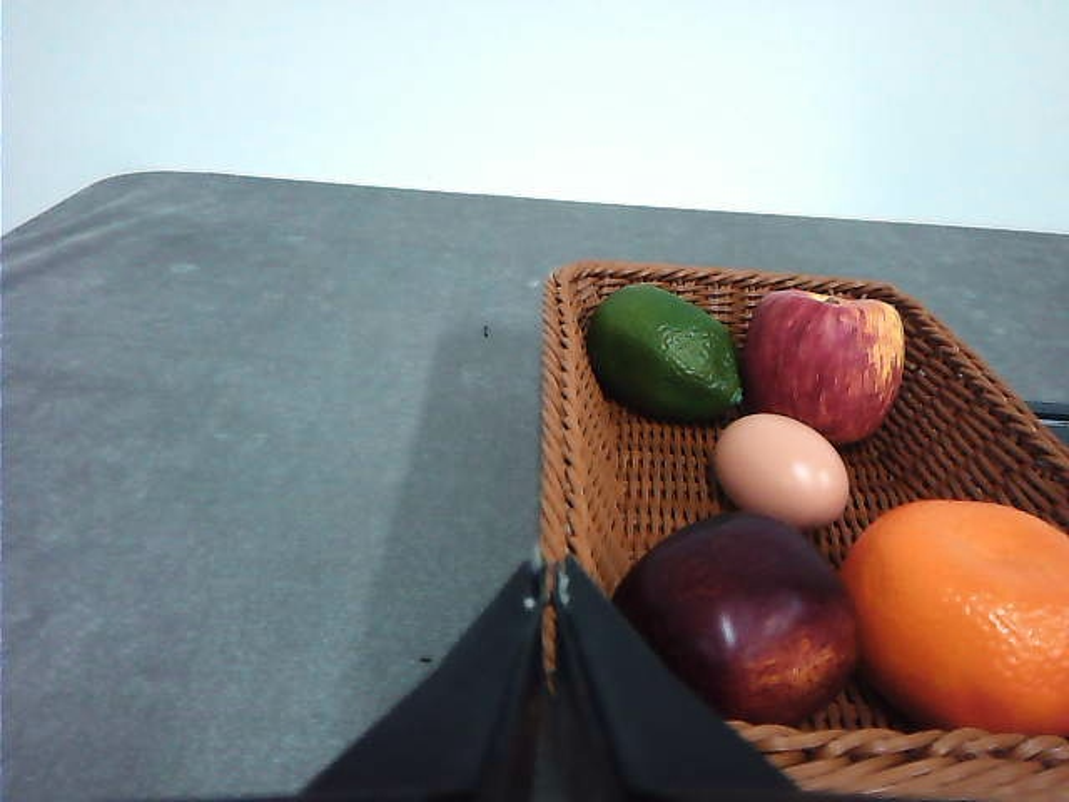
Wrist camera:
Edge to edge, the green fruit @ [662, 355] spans 8 cm.
